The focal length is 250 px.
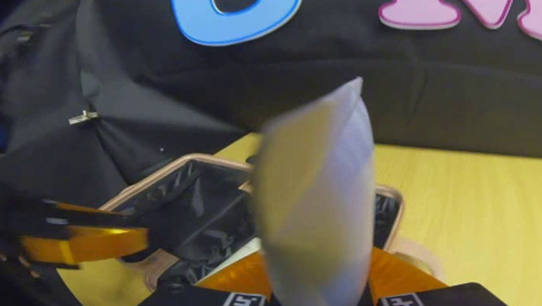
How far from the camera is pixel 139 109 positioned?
63.2 centimetres

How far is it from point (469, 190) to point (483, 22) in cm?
31.3

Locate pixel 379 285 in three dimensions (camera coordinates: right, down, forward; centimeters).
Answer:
(4.3, 6.4, 8.2)

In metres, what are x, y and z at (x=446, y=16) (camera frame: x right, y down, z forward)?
(0.238, -0.226, 0.232)

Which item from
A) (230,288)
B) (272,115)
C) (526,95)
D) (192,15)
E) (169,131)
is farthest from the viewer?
(169,131)

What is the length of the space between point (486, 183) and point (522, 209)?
0.309ft

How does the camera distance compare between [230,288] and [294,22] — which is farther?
[294,22]

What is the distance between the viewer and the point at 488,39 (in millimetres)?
213

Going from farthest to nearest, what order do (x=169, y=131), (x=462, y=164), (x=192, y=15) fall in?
1. (x=169, y=131)
2. (x=192, y=15)
3. (x=462, y=164)

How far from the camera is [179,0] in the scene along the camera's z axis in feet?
1.306

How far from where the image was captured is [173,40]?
471 mm

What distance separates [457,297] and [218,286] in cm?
9.5

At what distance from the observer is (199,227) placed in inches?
12.55

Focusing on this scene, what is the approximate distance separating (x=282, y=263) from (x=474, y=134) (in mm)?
459

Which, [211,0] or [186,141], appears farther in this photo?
[186,141]

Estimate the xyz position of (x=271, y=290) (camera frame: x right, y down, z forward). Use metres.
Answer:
(-0.002, 0.063, 0.085)

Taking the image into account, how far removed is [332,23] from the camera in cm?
34.0

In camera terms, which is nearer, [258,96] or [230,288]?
[230,288]

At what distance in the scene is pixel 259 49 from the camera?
0.444 m

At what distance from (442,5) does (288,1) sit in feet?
0.819

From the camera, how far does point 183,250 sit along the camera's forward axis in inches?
11.64

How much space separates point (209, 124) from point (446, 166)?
0.594m

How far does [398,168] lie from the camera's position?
0.426 metres
